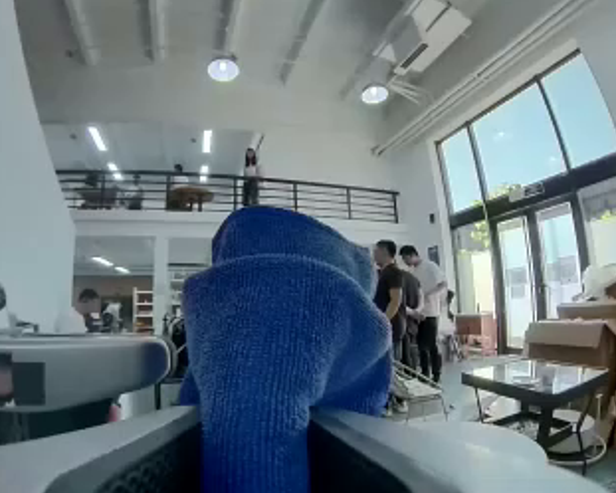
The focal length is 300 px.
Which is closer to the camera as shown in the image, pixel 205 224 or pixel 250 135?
pixel 205 224

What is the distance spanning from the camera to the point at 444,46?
14.662 ft

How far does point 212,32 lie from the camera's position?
5.063m

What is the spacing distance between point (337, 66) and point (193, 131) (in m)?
3.606

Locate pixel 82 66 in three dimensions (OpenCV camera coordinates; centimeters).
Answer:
(-470.2, -400.2, 474.0)

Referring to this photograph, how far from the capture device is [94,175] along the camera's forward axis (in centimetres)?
502.1

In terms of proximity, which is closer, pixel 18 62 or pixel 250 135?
pixel 18 62

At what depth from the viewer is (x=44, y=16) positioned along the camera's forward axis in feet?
11.197

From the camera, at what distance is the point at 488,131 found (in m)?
5.269

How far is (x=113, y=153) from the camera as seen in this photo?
22.230ft

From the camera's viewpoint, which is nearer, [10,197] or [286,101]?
[10,197]

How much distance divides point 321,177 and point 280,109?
5.950 feet

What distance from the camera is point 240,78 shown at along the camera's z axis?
20.056 ft

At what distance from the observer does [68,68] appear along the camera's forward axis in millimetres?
4608

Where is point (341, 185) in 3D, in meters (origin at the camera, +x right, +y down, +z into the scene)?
(0.777, -1.387, 6.737)

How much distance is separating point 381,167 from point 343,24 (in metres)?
3.411

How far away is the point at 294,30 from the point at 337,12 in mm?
929

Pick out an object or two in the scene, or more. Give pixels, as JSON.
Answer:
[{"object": "blue cloth", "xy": [270, 414]}]
